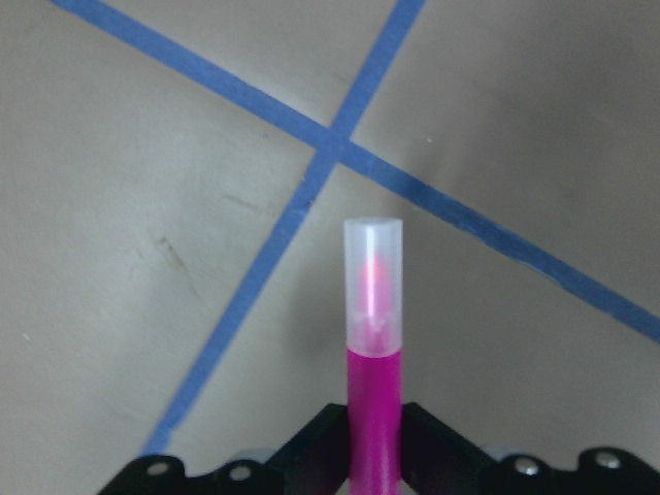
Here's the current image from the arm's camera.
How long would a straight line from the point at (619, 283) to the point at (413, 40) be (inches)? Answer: 5.5 in.
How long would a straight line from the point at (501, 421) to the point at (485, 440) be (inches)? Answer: 0.5 in.
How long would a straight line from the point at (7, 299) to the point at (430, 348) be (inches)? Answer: 7.7 in.
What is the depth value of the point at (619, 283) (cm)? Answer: 21.2 cm.
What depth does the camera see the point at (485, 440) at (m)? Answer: 0.230 m.
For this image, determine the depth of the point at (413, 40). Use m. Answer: 0.192 m.
